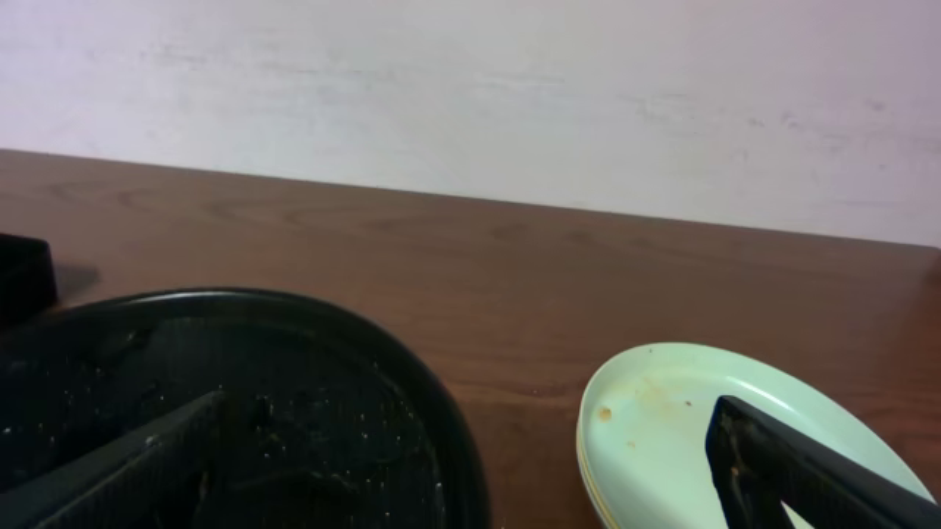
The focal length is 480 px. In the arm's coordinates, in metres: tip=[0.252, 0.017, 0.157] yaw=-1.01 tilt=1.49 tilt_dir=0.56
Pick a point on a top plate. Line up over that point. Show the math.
Top plate: at (655, 390)
Where the gripper would land: below the picture
Offset right in the picture ≈ 0.131 m
Offset up in the picture ≈ 0.175 m
Picture right, in the arm's axes = (cos(yaw), sin(yaw)) = (cos(-1.01), sin(-1.01)) = (0.532, -0.847)
Picture up, in the arm's axes = (-sin(yaw), cos(yaw)) = (0.847, 0.532)
Move = offset right · picture right + offset up · picture up = 0.131 · (0.532, -0.847) + 0.175 · (0.847, 0.532) = (0.218, -0.018) m
Goal = tip + move = (0.252, 0.017) + (0.218, -0.018) = (0.470, -0.001) m
Distance to move = √(0.218² + (-0.018)²) = 0.219 m
Lined up already (within 0.02 m)? 0.219 ≥ 0.02, so no
